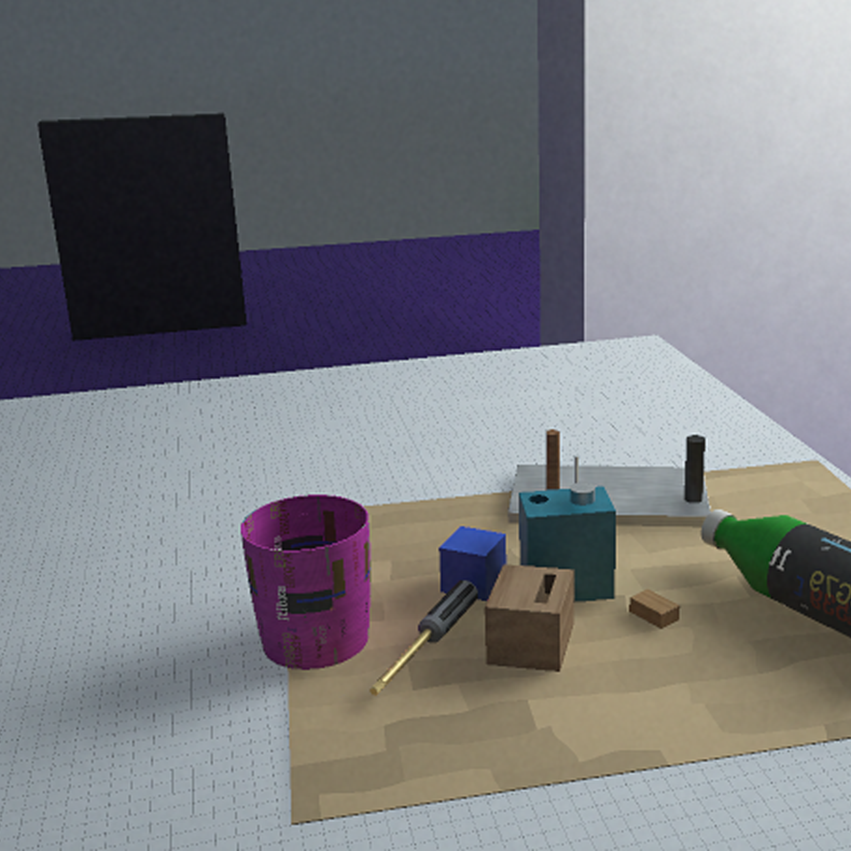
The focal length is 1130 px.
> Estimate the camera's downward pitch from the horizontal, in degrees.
21
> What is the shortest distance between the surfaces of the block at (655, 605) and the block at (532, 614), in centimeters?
4.6
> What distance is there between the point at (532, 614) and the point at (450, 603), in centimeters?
8.6
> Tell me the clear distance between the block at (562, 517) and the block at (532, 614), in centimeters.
2.0
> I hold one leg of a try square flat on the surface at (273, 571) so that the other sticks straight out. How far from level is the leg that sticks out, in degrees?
2
